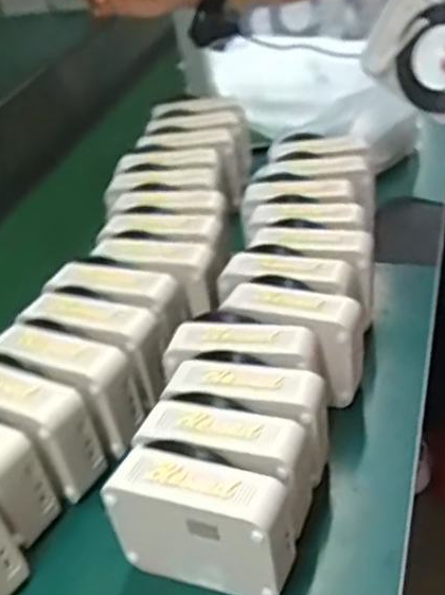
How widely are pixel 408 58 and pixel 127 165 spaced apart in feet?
1.130

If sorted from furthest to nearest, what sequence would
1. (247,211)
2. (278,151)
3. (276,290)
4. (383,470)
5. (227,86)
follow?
(227,86) > (278,151) > (247,211) > (276,290) > (383,470)

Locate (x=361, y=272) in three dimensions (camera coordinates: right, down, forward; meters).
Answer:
(0.137, -0.023, 0.693)

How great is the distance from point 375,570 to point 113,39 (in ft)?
5.171

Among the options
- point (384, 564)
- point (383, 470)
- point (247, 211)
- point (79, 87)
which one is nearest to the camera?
point (384, 564)

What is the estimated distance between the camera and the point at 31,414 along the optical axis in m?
0.556

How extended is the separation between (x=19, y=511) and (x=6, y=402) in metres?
0.087

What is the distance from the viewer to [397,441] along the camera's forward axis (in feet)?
2.012

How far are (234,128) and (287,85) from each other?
341mm

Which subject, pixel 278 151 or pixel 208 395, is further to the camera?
pixel 278 151

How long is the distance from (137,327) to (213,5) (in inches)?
22.20

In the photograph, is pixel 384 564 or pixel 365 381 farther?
pixel 365 381

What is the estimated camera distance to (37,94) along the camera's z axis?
68.42 inches

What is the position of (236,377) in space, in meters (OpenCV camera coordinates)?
(0.011, 0.064, 0.554)

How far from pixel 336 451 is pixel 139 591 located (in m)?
0.214

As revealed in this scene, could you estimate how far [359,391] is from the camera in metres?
0.652

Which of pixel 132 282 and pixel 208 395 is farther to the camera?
pixel 132 282

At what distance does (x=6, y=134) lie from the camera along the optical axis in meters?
1.757

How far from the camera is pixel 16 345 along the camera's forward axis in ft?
2.051

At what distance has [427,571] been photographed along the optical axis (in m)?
1.418

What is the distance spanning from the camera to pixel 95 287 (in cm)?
68.9

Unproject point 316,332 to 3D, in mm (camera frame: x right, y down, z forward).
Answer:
(82, 32, 613)

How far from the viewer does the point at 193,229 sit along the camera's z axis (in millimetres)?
762
